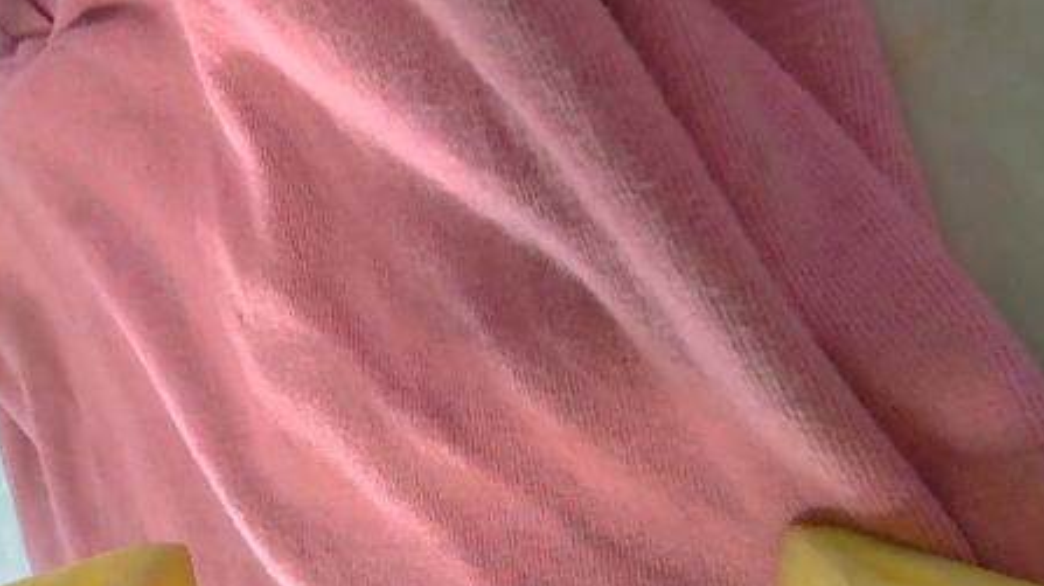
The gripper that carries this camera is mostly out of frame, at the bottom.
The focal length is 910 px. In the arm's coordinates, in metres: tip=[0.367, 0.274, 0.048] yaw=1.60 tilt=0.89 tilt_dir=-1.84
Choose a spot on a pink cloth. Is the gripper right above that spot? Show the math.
Pink cloth: at (430, 243)
Going straight down, the gripper lands at: (579, 532)
Error right in the image ~ -0.022 m
Error up in the image ~ 0.030 m
Image right, in the arm's axes = (cos(yaw), sin(yaw)) = (cos(1.60), sin(1.60)) = (-0.029, 1.000)
Image up, in the arm's axes = (-sin(yaw), cos(yaw)) = (-1.000, -0.029)
Move = error right * image right + error up * image up = -0.022 * (-0.029, 1.000) + 0.030 * (-1.000, -0.029) = (-0.029, -0.023) m
New position = tip + move = (0.367, 0.274) + (-0.029, -0.023) = (0.338, 0.251) m
Distance to move = sqrt((-0.029)**2 + (-0.023)**2) = 0.037 m
Lined up (within 0.02 m)? 0.037 >= 0.02, so no
